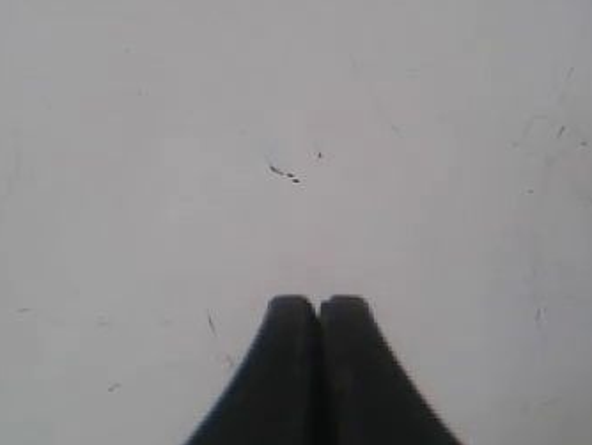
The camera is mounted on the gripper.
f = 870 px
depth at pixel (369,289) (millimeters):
274
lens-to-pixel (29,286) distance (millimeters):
278
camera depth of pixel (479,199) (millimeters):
299
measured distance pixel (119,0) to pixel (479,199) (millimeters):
193
